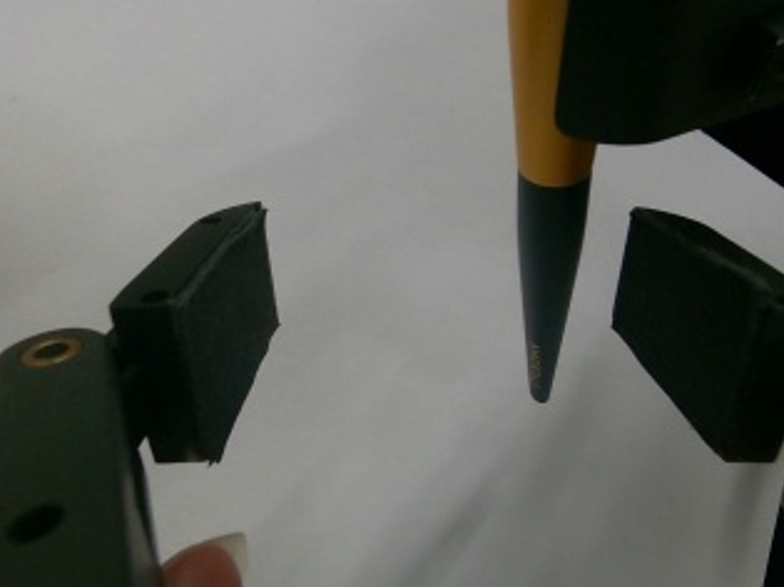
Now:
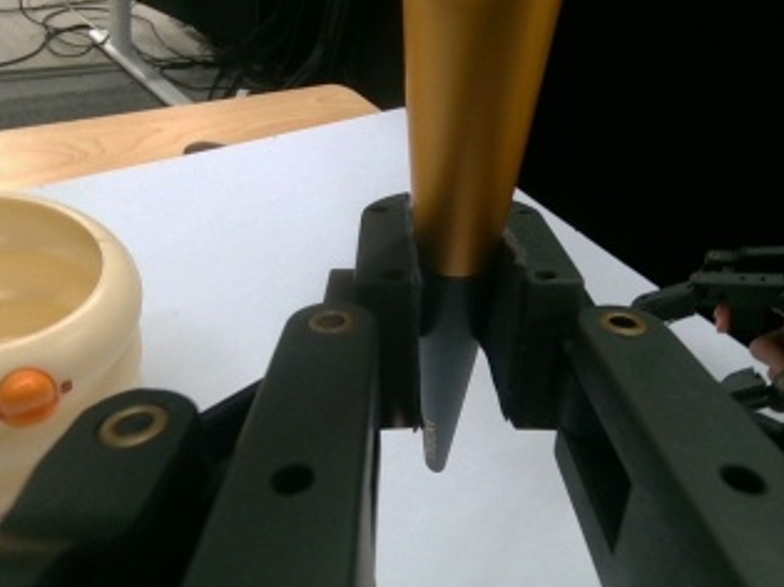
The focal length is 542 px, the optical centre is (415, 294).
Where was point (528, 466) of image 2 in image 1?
[501, 305]
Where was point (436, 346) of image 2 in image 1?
on the gripper
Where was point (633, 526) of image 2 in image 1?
on the gripper
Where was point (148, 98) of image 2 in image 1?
out of view
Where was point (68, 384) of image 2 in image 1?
out of view
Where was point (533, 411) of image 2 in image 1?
on the gripper
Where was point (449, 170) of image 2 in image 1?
moved
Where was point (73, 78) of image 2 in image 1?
out of view
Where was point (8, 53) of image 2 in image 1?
out of view
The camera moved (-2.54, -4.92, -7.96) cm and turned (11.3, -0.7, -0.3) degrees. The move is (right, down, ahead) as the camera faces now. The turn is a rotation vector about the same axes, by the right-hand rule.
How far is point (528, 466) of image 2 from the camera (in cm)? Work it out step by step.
In image 1: (501, 305)
Lens distortion: small
Without the rotation = (501, 305) rotated by (-11.3, 0.7, 0.3) degrees = (510, 414)
Shift in y = 414 - 466 = -52 px
Pixels from centre = 414 - 294 = 120 px
Depth = (focal length * move down - pixels from centre * move ahead) / shift = (542 * (-4.92) - 120 * (-7.96)) / (-52) = (-2666.64 - (-955.2)) / (-52) = -1711.44 / (-52) = 32.9 cm
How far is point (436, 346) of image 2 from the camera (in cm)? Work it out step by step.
In image 1: it moves with the camera, so can't triangulate
Estimated depth ≈ 10.9 cm
